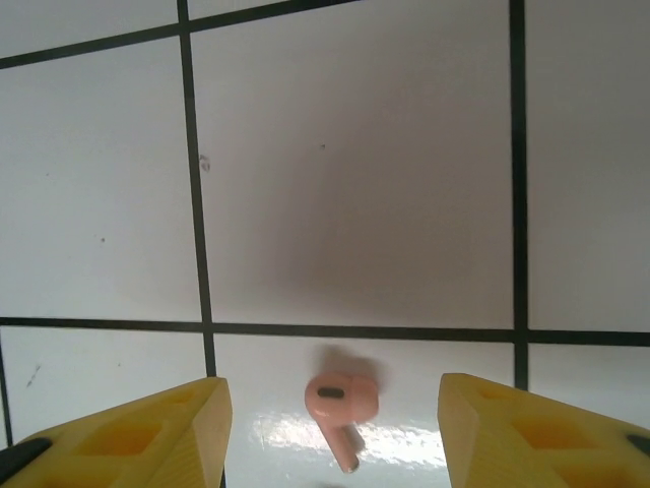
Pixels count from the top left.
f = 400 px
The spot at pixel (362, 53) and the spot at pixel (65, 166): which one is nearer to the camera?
spot at pixel (362, 53)
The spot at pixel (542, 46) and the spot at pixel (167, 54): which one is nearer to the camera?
spot at pixel (542, 46)
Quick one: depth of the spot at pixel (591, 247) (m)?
0.106
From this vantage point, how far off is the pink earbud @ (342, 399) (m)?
0.117
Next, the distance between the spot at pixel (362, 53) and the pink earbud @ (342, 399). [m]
0.101
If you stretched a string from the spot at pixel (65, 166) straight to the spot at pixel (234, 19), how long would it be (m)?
0.083
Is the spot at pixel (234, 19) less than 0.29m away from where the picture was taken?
yes
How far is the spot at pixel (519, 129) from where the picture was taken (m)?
0.108
